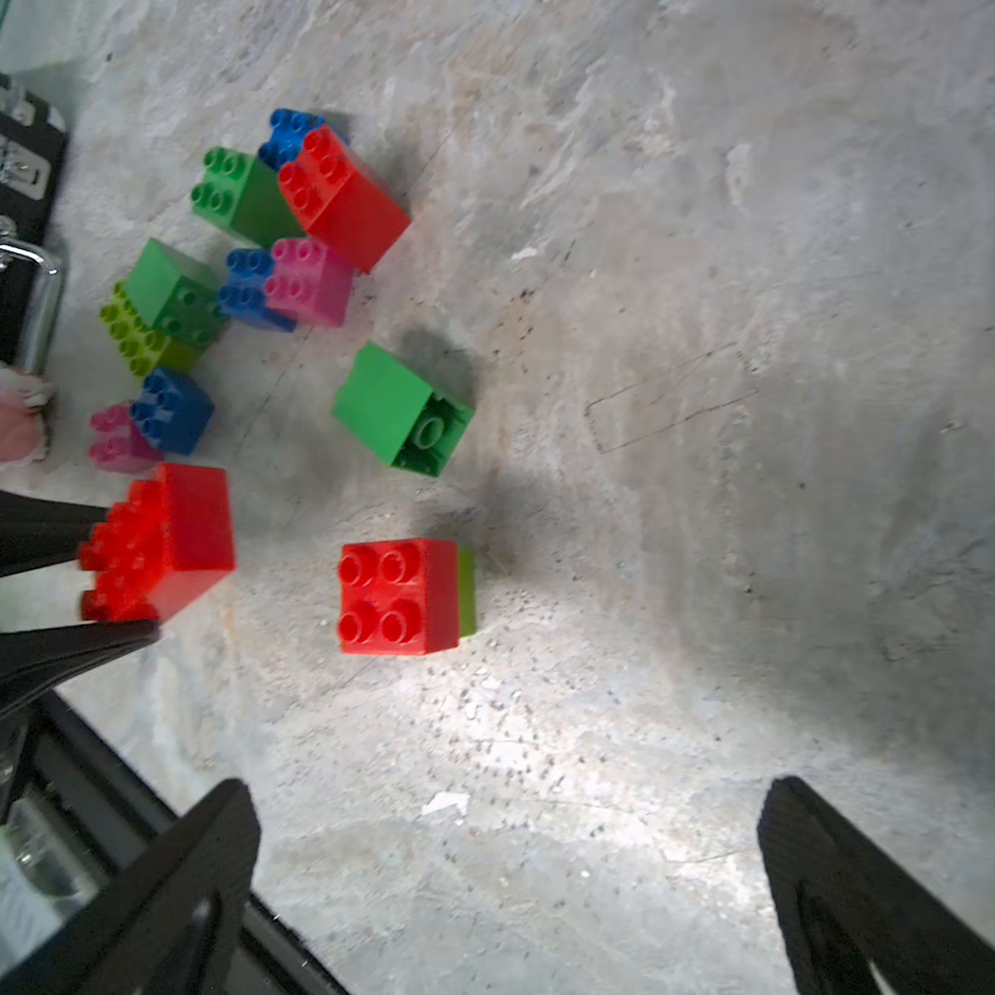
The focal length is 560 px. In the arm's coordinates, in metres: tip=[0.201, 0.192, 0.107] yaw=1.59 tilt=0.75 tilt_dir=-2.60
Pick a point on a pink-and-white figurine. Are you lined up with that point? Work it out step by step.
Pink-and-white figurine: at (9, 413)
Where the gripper would land, going straight down: (632, 704)
Gap right in the picture ≈ -0.386 m
Gap up in the picture ≈ 0.138 m
Picture right, in the arm's axes = (cos(yaw), sin(yaw)) = (cos(1.59), sin(1.59)) = (-0.019, 1.000)
Picture up, in the arm's axes = (-sin(yaw), cos(yaw)) = (-1.000, -0.019)
Move = gap right × picture right + gap up × picture up = -0.386 × (-0.019, 1.000) + 0.138 × (-1.000, -0.019) = (-0.131, -0.389) m
New position = tip + move = (0.201, 0.192) + (-0.131, -0.389) = (0.070, -0.197) m
Length of the move = √((-0.131)² + (-0.389)²) = 0.410 m
Lined up (within 0.02 m)? 0.410 ≥ 0.02, so no
